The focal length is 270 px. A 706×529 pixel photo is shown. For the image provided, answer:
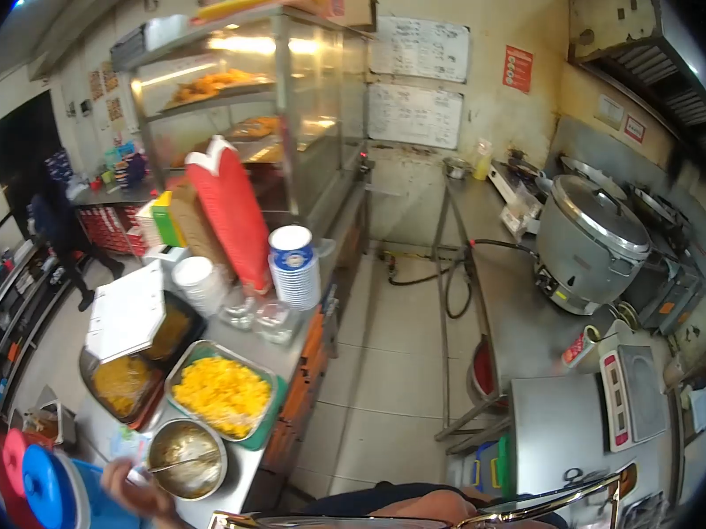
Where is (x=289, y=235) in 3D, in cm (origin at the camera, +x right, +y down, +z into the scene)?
(-16.6, -7.7, 69.4)

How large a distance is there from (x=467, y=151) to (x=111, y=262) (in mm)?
3088

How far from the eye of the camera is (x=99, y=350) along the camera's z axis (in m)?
0.446

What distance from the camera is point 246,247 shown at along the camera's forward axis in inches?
27.17

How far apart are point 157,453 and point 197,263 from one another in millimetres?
570

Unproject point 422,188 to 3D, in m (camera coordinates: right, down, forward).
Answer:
(0.453, -0.493, 1.683)

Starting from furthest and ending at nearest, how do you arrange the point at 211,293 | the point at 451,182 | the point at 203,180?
1. the point at 451,182
2. the point at 211,293
3. the point at 203,180

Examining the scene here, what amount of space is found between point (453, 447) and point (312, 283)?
97.8 centimetres

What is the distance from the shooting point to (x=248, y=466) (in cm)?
46.7

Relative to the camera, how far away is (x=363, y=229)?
1957mm

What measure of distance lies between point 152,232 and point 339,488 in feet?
4.345

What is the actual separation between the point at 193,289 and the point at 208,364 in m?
0.232

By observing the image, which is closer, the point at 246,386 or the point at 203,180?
the point at 203,180

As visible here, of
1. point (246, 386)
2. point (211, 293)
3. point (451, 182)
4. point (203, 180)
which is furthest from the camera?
point (451, 182)

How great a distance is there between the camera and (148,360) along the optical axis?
23.08 inches

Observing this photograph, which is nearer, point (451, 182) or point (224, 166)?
point (224, 166)

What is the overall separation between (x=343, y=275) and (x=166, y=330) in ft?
4.026

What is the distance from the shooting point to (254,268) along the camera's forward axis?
76.8 centimetres

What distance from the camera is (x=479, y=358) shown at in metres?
1.294

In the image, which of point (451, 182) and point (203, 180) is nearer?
point (203, 180)

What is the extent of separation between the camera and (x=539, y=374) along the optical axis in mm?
594

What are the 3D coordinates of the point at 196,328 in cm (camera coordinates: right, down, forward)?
(-46.9, 19.3, 70.9)

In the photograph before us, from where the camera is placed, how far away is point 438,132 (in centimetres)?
147.5
